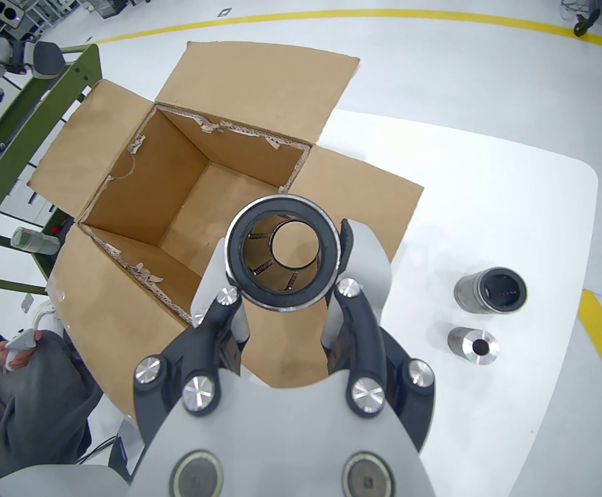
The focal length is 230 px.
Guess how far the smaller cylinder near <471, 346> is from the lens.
Approx. 23.7 cm.

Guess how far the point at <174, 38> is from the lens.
Approx. 209.1 cm.

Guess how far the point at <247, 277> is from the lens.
Approx. 9.8 cm.

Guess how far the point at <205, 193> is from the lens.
Approx. 46.8 cm.

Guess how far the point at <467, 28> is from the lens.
Approx. 114.3 cm.

